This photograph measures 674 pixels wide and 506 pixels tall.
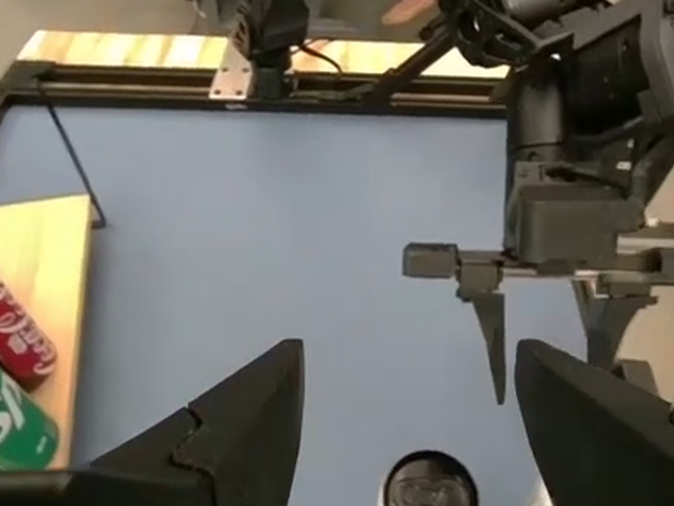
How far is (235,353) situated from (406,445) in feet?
0.610

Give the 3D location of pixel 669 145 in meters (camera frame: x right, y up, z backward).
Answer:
(0.182, 0.059, -0.286)

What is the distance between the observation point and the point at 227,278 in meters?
0.586

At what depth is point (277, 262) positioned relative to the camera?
0.602 meters

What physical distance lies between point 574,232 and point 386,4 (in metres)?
2.363

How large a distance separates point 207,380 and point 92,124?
17.03 inches

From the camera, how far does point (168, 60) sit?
83.3 cm

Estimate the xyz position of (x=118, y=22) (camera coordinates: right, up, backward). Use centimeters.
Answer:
(-92.8, 98.3, -235.7)

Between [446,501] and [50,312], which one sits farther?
[50,312]

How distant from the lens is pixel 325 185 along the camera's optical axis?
0.678 m

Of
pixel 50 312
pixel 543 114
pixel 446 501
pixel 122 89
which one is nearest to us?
pixel 446 501

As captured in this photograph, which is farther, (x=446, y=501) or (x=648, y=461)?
(x=446, y=501)

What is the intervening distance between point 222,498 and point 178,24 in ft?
8.514

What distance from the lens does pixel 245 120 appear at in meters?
0.757

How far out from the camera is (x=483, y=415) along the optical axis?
486 millimetres

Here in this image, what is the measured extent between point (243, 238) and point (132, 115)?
0.929 feet

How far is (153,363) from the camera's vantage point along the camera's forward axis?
1.710ft

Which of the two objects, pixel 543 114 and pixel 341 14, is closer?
pixel 543 114

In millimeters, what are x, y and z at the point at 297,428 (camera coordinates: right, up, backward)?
(-7, -32, -98)

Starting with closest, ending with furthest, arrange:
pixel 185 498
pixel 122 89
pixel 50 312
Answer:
pixel 185 498, pixel 50 312, pixel 122 89

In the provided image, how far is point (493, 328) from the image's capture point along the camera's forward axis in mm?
337

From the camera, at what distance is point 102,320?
55.2 cm

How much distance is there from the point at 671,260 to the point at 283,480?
11.81 inches
